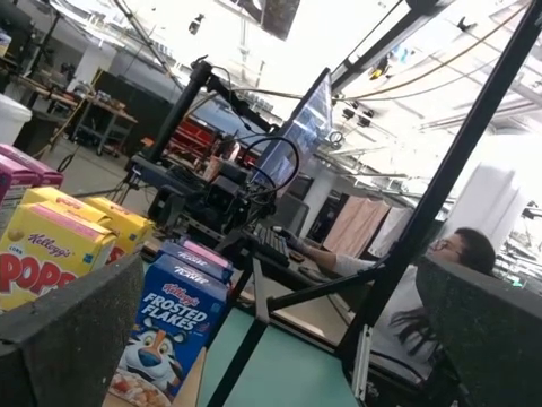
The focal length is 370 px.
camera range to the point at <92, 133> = 3.77 m
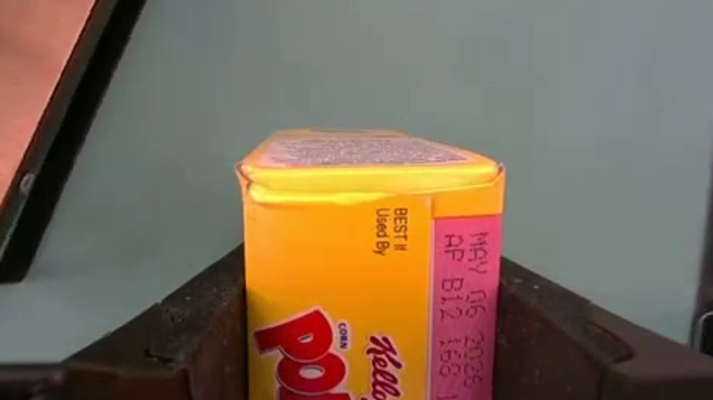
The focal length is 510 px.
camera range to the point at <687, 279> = 0.27 m
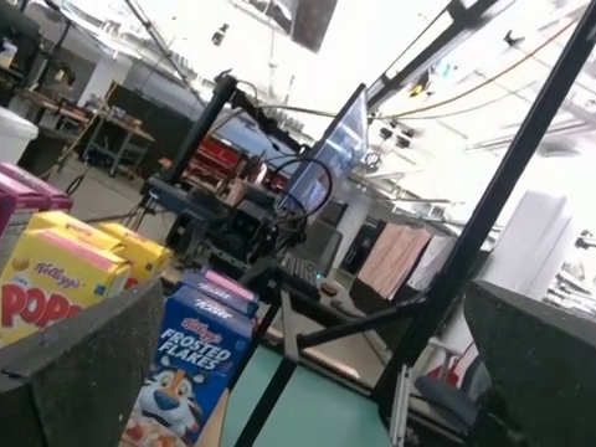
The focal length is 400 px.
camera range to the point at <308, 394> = 0.66 m
